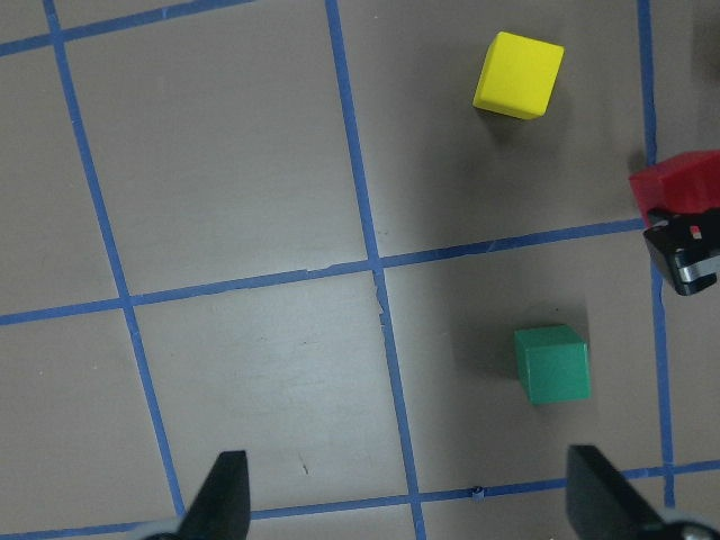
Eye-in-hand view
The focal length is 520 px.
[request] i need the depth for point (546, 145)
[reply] 43.8 centimetres
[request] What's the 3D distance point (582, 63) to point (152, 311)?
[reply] 43.5 centimetres
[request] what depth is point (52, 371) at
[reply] 51.4 centimetres
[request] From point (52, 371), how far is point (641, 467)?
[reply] 57.6 centimetres
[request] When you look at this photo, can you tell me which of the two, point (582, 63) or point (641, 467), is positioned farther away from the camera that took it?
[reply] point (641, 467)
